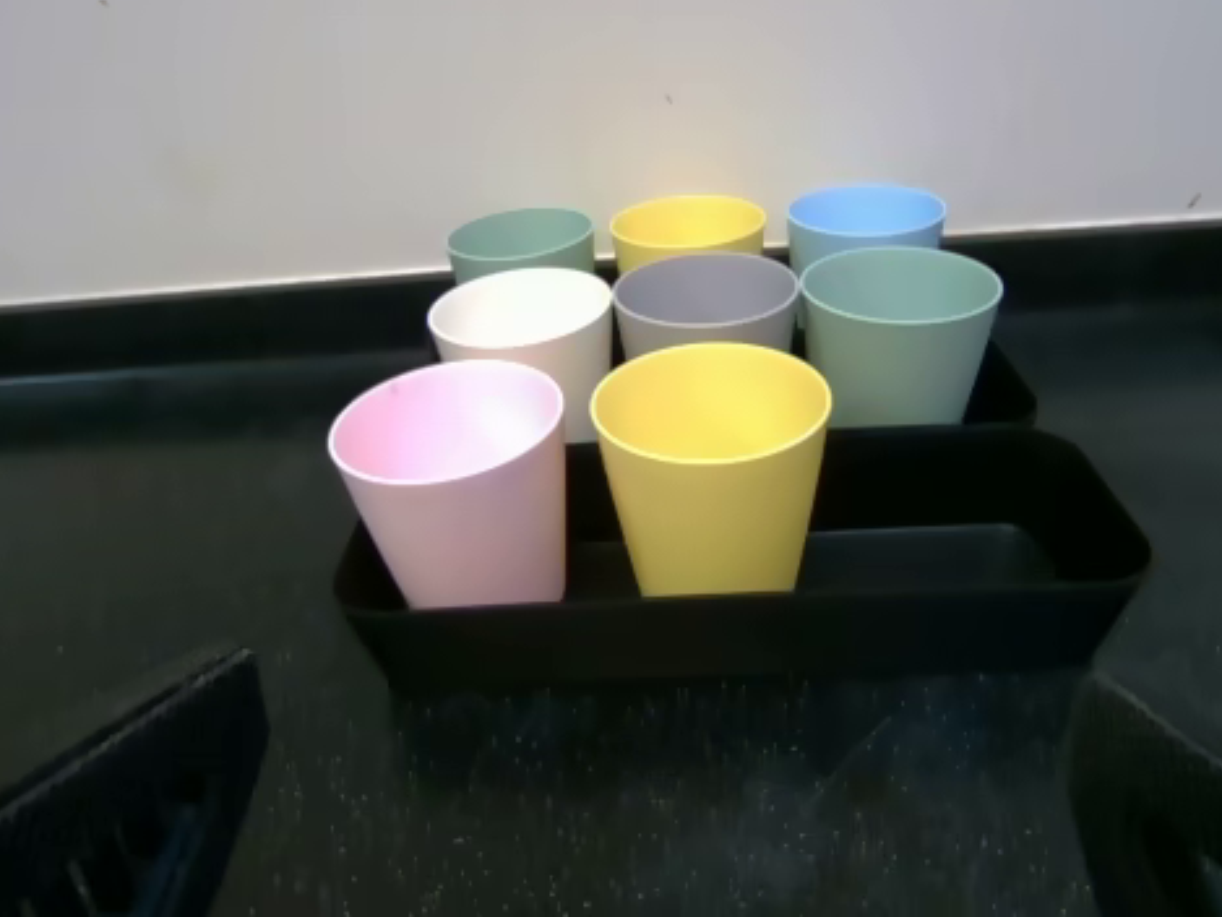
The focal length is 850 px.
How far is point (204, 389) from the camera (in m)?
0.498
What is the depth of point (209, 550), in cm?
37.4
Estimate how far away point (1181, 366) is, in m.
0.422
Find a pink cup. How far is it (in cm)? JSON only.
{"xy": [452, 480], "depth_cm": 24.2}
